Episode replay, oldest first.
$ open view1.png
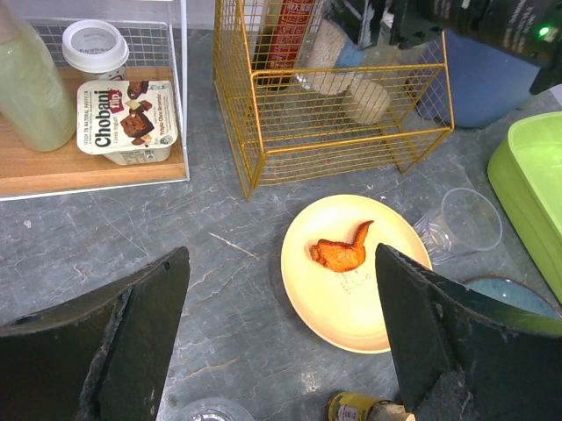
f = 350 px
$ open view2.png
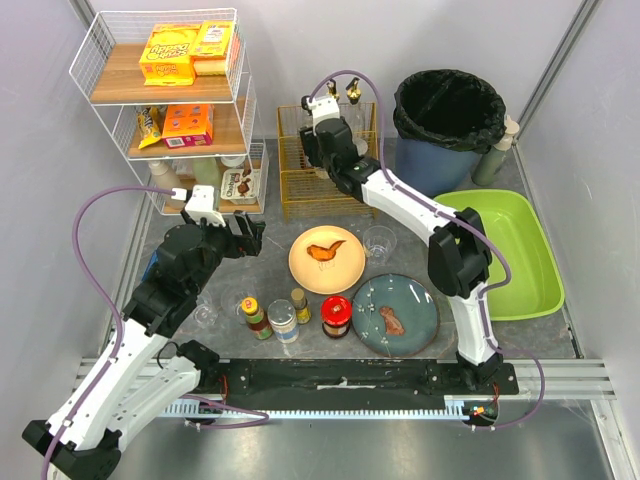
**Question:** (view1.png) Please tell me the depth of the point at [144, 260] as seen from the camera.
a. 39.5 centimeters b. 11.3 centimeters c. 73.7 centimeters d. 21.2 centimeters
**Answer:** a

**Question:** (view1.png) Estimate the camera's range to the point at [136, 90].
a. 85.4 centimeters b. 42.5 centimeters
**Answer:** b

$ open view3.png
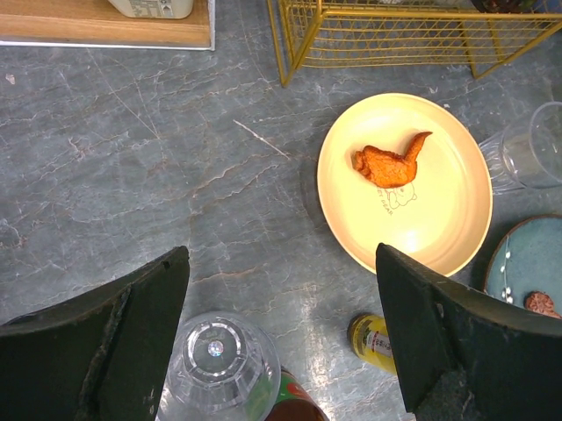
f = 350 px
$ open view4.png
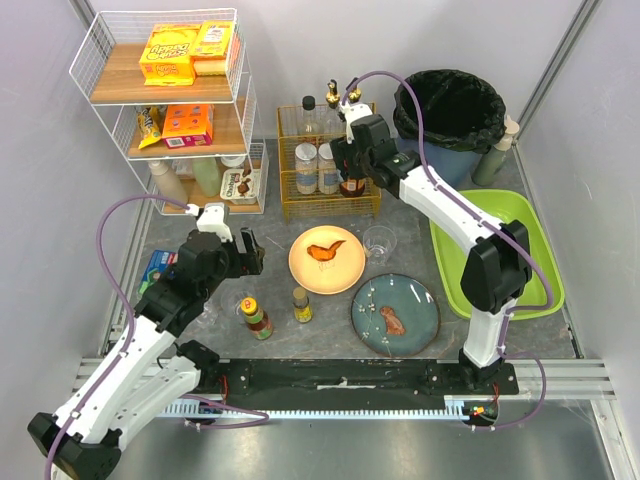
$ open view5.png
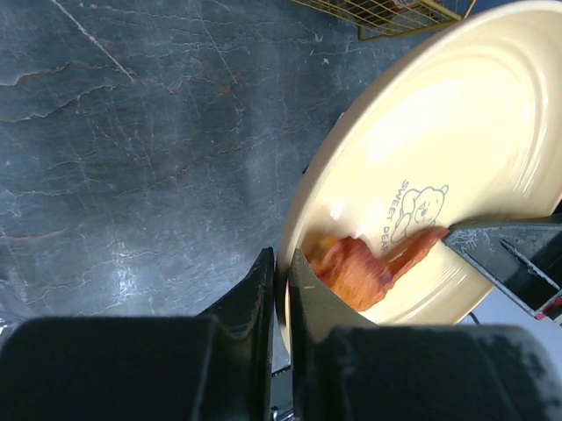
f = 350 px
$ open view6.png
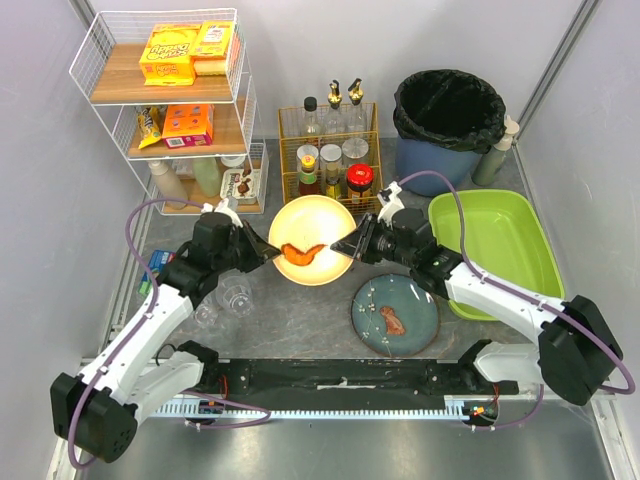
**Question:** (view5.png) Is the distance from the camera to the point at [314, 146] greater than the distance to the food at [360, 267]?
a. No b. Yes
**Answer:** b

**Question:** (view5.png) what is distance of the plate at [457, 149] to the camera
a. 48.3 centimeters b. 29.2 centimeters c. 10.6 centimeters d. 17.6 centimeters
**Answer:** d

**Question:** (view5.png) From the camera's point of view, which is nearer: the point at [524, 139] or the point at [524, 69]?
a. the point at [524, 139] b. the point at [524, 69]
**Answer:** b

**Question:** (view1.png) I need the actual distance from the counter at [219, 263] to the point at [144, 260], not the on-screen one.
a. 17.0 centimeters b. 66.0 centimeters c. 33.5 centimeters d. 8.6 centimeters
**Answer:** d

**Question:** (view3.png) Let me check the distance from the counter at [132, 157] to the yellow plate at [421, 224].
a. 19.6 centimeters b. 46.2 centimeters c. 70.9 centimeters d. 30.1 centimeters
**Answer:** d

